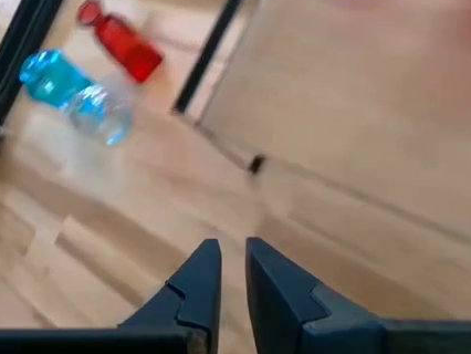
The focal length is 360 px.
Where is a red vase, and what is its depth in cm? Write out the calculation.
Position in the image: (119, 48)
Edge pixels: (105, 50), (131, 26)
Size in the image = √((131 - 105)² + (50 - 26)²) = 35 px
Actual size ≈ 4.3 cm
Depth = focal length · actual size / size in the image = 360 · 4.3 / 35 = 44.2 cm
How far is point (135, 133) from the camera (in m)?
0.478
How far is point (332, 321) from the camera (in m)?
0.059
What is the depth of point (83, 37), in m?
0.557
